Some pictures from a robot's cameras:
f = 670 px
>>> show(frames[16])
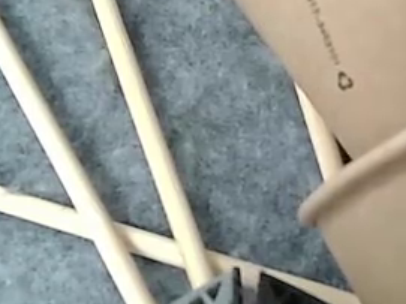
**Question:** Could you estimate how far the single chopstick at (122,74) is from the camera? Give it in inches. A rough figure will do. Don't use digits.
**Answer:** six inches

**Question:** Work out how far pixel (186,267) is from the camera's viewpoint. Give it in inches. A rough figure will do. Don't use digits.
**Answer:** six inches

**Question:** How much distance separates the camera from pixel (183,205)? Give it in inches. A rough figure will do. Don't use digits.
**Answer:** six inches

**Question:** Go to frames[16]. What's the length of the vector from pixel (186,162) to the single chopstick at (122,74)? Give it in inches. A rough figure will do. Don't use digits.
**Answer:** one inch

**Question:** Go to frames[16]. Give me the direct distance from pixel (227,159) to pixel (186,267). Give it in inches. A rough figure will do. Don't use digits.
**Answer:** one inch

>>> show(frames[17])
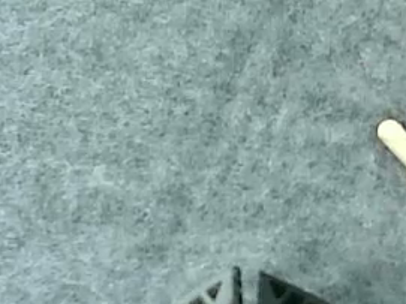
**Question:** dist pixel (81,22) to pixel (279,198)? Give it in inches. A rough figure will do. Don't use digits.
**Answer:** three inches

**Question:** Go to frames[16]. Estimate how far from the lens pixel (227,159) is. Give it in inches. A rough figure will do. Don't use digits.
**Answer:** six inches

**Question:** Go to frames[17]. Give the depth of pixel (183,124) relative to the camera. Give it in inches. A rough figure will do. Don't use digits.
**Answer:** seven inches

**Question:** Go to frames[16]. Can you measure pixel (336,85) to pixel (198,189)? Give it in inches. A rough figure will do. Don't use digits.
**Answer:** two inches

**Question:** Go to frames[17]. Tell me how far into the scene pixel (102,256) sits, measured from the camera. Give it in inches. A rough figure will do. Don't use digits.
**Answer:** six inches

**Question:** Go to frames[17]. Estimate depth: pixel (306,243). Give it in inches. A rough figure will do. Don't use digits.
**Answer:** six inches

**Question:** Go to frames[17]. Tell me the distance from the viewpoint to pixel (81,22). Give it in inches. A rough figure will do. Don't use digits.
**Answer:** seven inches

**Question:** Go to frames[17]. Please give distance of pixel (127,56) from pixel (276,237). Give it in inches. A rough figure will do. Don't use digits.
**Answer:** two inches

